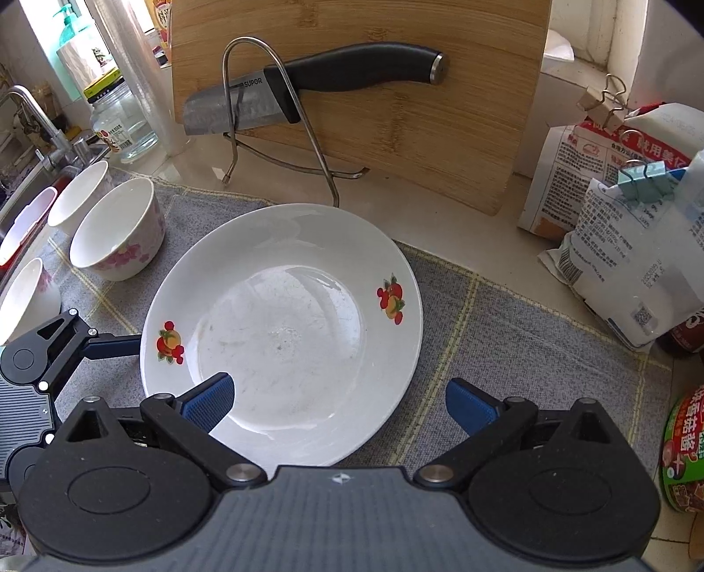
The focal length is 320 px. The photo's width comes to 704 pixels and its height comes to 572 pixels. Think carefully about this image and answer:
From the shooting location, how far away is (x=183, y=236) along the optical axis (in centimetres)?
27.7

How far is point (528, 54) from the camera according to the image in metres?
0.11

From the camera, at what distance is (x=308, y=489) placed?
2.03 inches

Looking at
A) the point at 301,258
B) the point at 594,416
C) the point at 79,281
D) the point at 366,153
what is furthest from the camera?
the point at 79,281

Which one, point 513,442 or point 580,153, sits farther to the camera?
point 580,153

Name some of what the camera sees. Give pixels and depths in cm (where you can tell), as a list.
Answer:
- green-lidded jar (687, 453)
- tap (45, 122)
- pink-flowered bowl (117, 229): 28.3 cm

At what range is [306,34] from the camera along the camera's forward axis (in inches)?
6.55

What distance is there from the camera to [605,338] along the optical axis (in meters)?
0.17

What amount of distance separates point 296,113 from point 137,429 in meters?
0.21

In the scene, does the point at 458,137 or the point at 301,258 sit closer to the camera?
the point at 458,137

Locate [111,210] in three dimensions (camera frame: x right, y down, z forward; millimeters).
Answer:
(-240, -94, 272)

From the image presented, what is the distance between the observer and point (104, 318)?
0.820ft

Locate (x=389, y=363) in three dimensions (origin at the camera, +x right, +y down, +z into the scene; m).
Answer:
(0.025, 0.033, 0.170)

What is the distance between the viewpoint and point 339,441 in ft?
0.49

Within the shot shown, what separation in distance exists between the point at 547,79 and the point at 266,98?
0.703ft

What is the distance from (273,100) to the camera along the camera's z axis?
205 millimetres

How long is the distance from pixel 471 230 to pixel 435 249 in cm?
3.5

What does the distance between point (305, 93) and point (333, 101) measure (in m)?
0.02
